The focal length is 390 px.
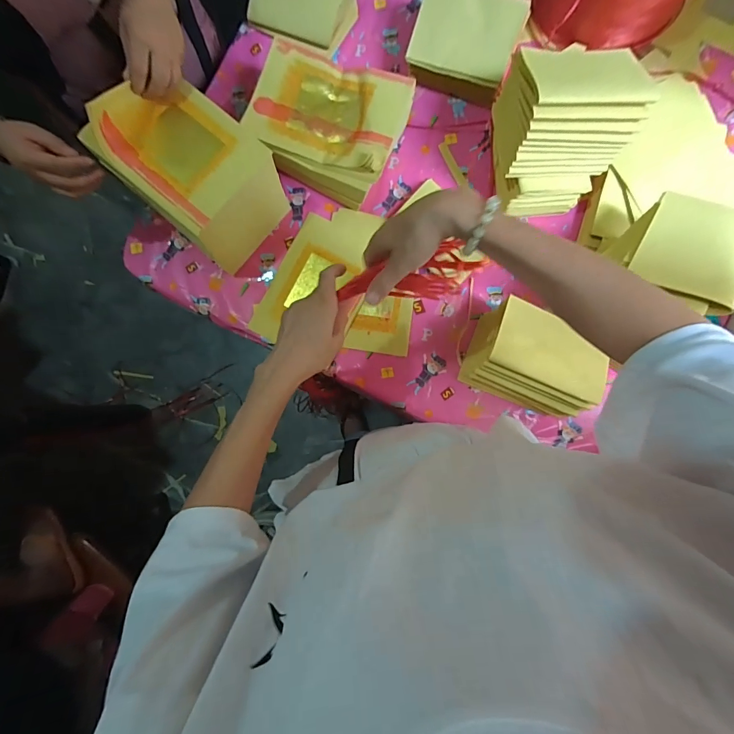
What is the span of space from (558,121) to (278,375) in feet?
1.61

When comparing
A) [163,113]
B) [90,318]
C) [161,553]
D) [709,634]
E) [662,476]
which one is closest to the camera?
[709,634]

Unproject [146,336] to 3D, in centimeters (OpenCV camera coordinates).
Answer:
(-79.4, -11.2, 138.9)

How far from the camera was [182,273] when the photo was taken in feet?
2.22

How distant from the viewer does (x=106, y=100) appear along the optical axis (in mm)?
494

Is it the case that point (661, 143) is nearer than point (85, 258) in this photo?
Yes

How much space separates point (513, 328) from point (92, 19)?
29.36 inches

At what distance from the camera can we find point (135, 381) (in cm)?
141.2

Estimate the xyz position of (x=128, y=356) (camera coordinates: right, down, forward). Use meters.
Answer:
(-0.862, -0.039, 1.397)

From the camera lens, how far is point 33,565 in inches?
35.31

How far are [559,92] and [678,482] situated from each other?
1.591 feet

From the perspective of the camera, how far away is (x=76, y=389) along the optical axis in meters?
1.39

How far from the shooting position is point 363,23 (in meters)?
0.69

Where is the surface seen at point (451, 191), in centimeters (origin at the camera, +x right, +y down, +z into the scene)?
(7.2, -15.0, 32.9)

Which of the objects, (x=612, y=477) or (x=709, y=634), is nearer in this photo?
(x=709, y=634)

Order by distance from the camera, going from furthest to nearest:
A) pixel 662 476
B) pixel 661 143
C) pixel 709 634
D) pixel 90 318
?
pixel 90 318 → pixel 661 143 → pixel 662 476 → pixel 709 634

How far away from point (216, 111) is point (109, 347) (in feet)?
3.75

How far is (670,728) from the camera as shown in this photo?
14.0 cm

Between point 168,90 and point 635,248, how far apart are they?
657 mm

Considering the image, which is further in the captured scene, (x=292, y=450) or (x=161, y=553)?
(x=292, y=450)

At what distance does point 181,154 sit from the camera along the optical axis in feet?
1.78

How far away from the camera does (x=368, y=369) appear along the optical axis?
65.7 cm

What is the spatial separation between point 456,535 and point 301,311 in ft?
0.90
